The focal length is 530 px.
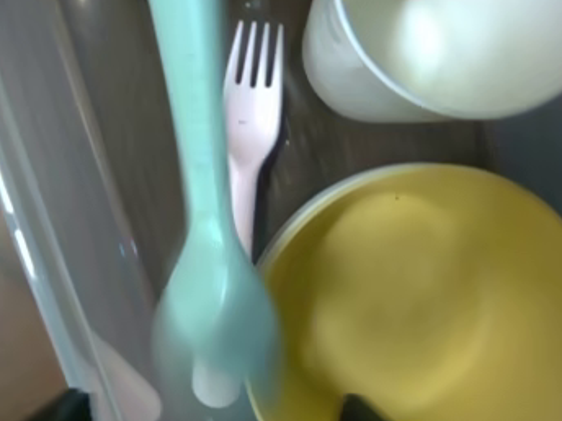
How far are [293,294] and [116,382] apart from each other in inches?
3.52

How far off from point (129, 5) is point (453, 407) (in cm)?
20.9

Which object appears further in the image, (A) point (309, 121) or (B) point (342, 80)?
(A) point (309, 121)

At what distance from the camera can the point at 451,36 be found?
22.7cm

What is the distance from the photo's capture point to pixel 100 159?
0.706 ft

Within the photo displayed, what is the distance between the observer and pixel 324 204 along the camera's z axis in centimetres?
17.1

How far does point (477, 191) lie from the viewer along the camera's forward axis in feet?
0.625

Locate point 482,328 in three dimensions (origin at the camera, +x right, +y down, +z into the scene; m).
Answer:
(0.082, 0.049, 0.229)

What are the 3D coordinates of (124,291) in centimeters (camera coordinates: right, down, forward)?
(-6.8, 3.5, 22.2)

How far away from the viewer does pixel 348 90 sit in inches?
7.06

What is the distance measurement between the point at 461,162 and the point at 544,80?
0.308 feet

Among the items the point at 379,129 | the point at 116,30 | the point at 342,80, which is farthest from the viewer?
the point at 379,129

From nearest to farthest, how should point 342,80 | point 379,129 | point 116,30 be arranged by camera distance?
point 342,80
point 116,30
point 379,129

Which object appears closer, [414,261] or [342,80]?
[342,80]

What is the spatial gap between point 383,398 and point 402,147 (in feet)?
0.354

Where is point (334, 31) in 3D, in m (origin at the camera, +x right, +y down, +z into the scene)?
(0.014, -0.050, 0.155)

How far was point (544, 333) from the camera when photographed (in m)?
0.204

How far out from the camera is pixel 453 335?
0.760 feet

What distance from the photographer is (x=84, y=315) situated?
220 mm

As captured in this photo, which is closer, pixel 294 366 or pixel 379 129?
pixel 294 366

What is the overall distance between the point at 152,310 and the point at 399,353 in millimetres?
107

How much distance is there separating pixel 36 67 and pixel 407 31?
0.153 meters

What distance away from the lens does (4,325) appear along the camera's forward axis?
0.216m
